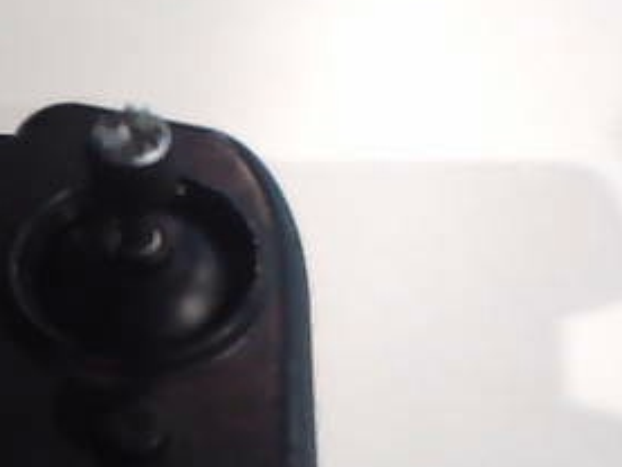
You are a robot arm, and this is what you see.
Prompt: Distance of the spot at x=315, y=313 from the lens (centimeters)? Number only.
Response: 16.9

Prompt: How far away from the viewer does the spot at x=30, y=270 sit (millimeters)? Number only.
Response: 120

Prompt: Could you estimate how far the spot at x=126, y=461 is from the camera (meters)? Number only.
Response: 0.106

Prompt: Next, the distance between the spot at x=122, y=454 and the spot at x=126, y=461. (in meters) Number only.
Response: 0.001

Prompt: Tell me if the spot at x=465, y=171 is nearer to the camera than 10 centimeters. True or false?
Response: False

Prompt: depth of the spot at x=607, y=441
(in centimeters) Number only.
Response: 15.7

